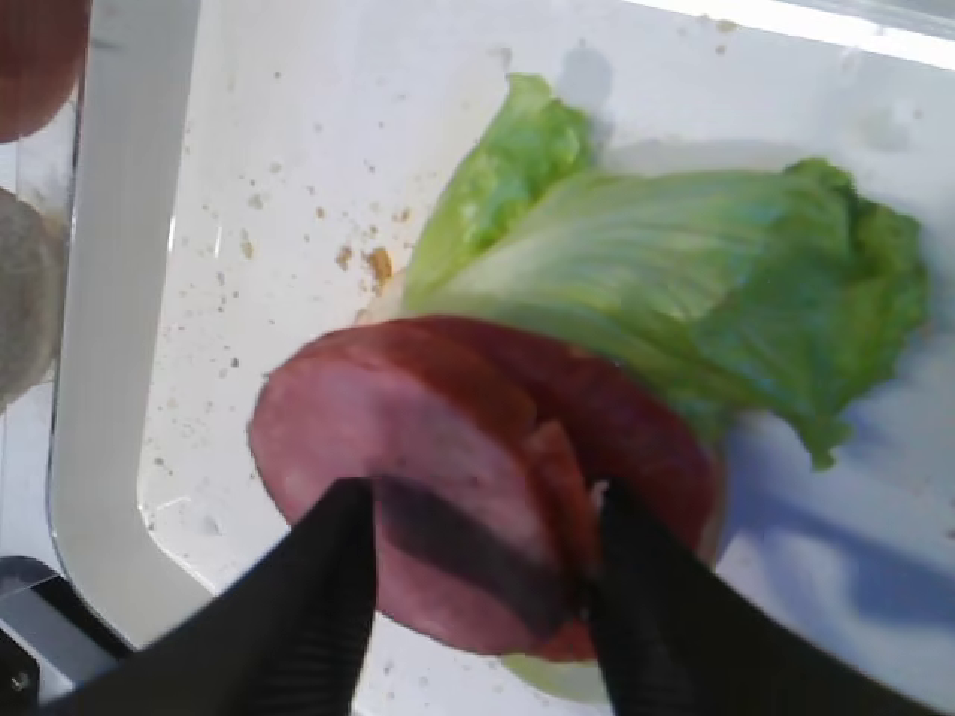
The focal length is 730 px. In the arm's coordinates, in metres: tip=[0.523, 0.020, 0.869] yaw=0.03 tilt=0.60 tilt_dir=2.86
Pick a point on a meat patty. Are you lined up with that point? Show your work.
Meat patty: at (390, 464)
Going straight down, the gripper lands at: (480, 537)
Offset right in the image: about -0.009 m
Offset up in the image: about 0.015 m
Image right, in the arm's axes = (cos(yaw), sin(yaw)) = (cos(0.03), sin(0.03)) = (1.000, 0.030)
Image up, in the arm's axes = (-sin(yaw), cos(yaw)) = (-0.030, 1.000)
Move = offset right * image right + offset up * image up = -0.009 * (1.000, 0.030) + 0.015 * (-0.030, 1.000) = (-0.009, 0.015) m
Target = tip + move = (0.523, 0.020) + (-0.009, 0.015) = (0.514, 0.035) m
Length of the move = sqrt((-0.009)^2 + 0.015^2) = 0.017 m
Lined up (within 0.02 m)? 0.017 < 0.02, so yes
